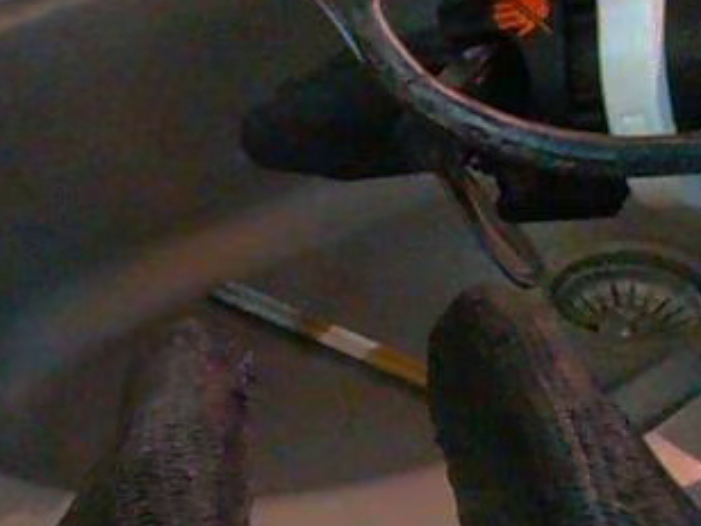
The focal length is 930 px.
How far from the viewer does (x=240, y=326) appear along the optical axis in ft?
1.608

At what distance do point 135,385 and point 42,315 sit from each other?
0.387 metres

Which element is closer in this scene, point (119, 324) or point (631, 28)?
point (631, 28)

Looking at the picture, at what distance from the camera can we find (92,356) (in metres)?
0.456

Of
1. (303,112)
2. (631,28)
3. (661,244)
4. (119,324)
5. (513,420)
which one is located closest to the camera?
(513,420)

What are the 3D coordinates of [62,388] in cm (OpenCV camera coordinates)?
(-14.1, 6.1, 43.9)

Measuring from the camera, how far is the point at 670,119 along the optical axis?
0.187 metres

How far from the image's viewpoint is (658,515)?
0.221 feet

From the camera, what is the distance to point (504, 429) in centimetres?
7.9

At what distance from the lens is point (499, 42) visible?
205 millimetres

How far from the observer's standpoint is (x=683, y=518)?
0.068 metres

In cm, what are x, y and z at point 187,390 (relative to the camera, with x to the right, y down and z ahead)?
(-1.5, 1.2, 8.5)

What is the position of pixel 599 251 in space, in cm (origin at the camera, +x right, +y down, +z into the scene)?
(14.4, -0.6, 55.2)

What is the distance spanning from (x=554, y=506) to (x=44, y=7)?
418mm

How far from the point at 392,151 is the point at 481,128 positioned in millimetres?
60

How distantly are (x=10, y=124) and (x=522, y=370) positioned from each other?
1.283ft

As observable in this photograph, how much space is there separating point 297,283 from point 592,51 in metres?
0.335

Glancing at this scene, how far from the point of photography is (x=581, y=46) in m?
0.197

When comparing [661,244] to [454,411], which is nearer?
[454,411]

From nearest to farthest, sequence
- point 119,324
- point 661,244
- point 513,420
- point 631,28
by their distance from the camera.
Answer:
1. point 513,420
2. point 631,28
3. point 119,324
4. point 661,244

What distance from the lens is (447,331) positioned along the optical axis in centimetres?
9.9
